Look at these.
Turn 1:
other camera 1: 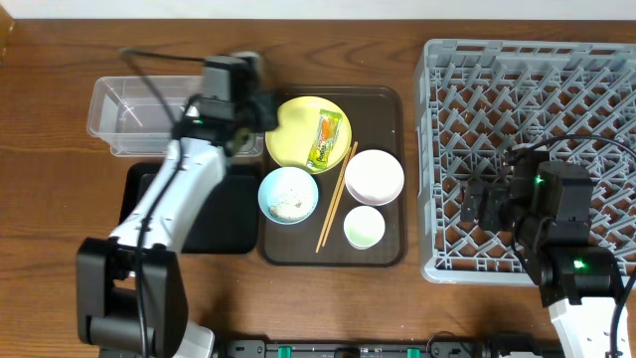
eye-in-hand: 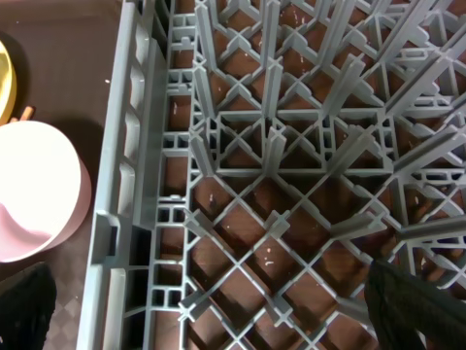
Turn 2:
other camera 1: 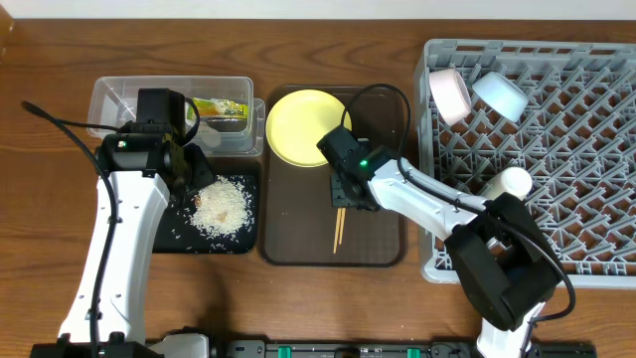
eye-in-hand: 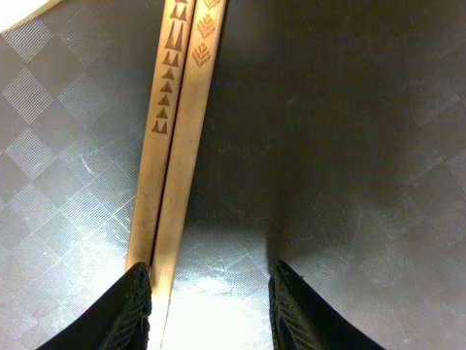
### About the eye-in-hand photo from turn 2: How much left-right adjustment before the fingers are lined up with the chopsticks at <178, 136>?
left 7 mm

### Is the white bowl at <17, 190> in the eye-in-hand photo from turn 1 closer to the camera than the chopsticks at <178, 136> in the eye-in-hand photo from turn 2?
no

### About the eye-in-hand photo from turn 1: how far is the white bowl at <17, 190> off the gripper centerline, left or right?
left 179 mm

